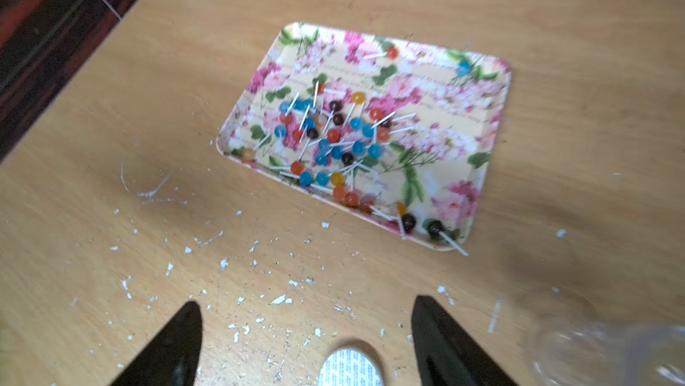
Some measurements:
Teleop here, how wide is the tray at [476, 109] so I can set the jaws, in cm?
29.8cm
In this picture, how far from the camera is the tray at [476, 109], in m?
0.307m
